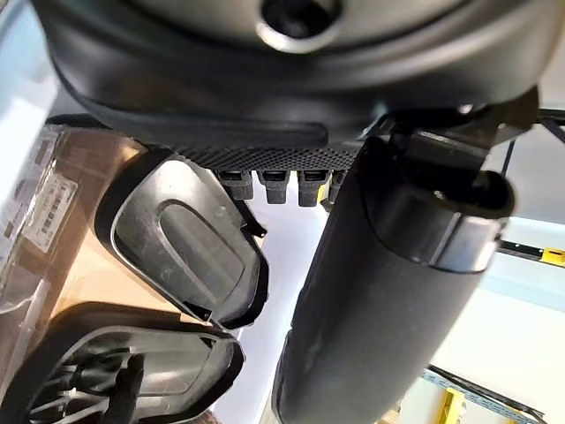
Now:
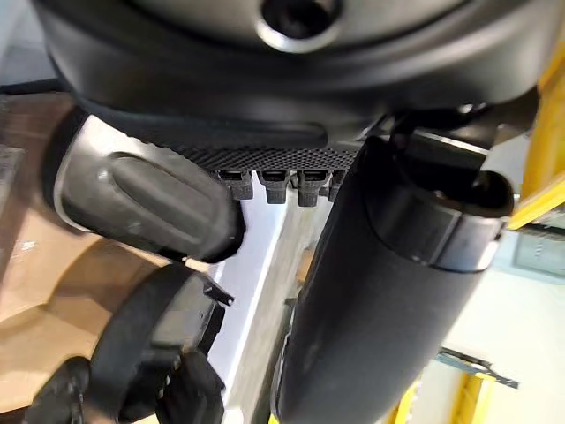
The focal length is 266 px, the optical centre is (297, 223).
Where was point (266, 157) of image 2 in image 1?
on the gripper
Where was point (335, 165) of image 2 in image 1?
on the gripper
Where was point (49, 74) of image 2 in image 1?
hidden
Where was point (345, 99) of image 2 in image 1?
on the gripper
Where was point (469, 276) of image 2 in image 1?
on the gripper
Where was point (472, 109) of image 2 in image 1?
on the gripper
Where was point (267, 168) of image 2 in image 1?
on the gripper
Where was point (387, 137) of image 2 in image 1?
on the gripper
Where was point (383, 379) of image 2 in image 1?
on the gripper
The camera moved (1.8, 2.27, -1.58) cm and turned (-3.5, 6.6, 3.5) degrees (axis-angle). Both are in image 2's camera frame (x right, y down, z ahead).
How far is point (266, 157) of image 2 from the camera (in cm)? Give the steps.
Match in image 1: it moves with the camera, so can't triangulate
Depth ≈ 8.8 cm
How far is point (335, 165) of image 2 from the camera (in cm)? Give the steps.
Match in image 1: it moves with the camera, so can't triangulate
Depth ≈ 9.2 cm
